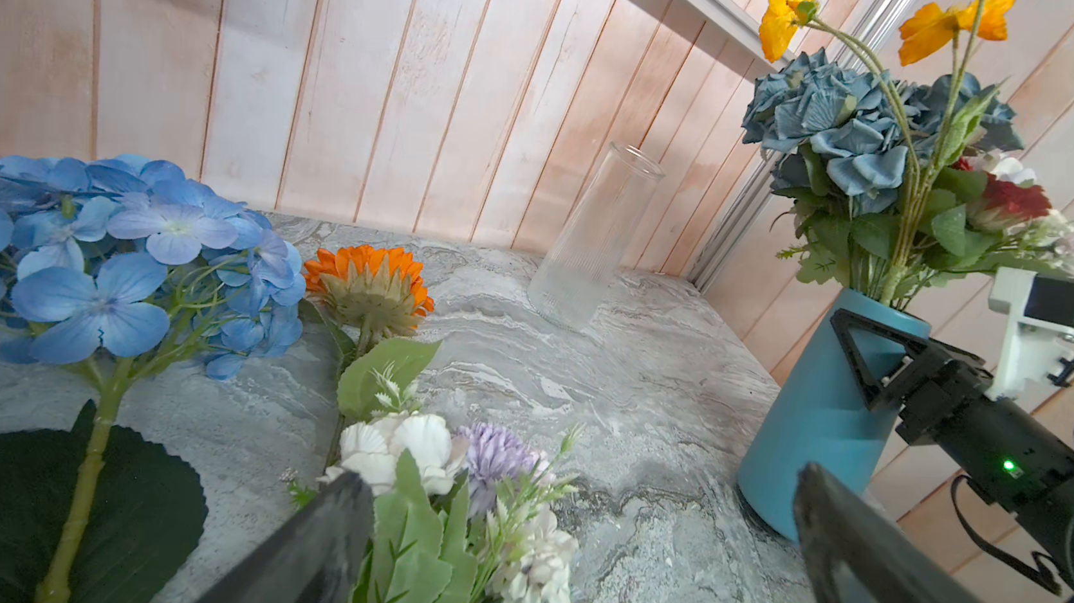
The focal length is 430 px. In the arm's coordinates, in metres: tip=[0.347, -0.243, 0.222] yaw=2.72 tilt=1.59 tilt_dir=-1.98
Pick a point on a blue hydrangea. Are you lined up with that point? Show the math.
Blue hydrangea: pixel (127, 259)
Going straight down, the gripper lands: below the picture
Error right in the picture ≈ -0.172 m
Error up in the picture ≈ 0.103 m
Picture right, in the arm's axes = (cos(yaw), sin(yaw)) = (cos(2.72), sin(2.72)) = (-0.912, 0.409)
Picture up, in the arm's axes = (-sin(yaw), cos(yaw)) = (-0.409, -0.912)
Move = error right × picture right + error up × picture up = -0.172 × (-0.912, 0.409) + 0.103 × (-0.409, -0.912) = (0.115, -0.164) m
New position = tip + move = (0.347, -0.243) + (0.115, -0.164) = (0.462, -0.407) m
Length of the move = √(0.115² + (-0.164)²) = 0.200 m
Lined up (within 0.02 m)? 0.200 ≥ 0.02, so no
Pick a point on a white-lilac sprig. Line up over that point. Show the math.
White-lilac sprig: pixel (482, 467)
Going straight down, the gripper lands: below the picture
Error right in the picture ≈ 0.006 m
Error up in the picture ≈ 0.099 m
Picture right, in the arm's axes = (cos(yaw), sin(yaw)) = (cos(2.72), sin(2.72)) = (-0.912, 0.409)
Picture up, in the arm's axes = (-sin(yaw), cos(yaw)) = (-0.409, -0.912)
Move = error right × picture right + error up × picture up = 0.006 × (-0.912, 0.409) + 0.099 × (-0.409, -0.912) = (-0.046, -0.088) m
New position = tip + move = (0.347, -0.243) + (-0.046, -0.088) = (0.301, -0.331) m
Length of the move = √((-0.046)² + (-0.088)²) = 0.099 m
Lined up before the move (within 0.02 m)? 0.099 ≥ 0.02, so no
